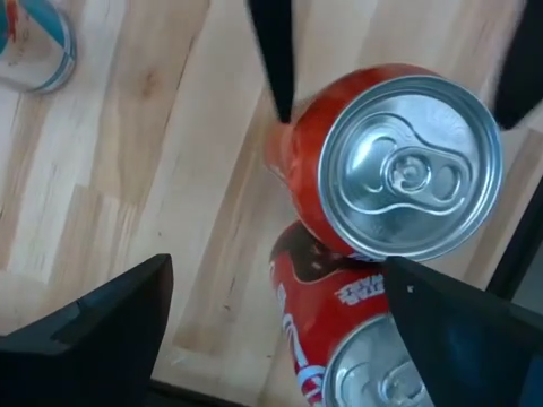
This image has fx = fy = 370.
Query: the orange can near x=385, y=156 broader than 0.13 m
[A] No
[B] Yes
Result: A
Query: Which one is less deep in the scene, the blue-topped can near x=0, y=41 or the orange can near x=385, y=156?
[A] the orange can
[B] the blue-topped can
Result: A
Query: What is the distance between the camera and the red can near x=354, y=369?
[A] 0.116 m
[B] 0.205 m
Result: A
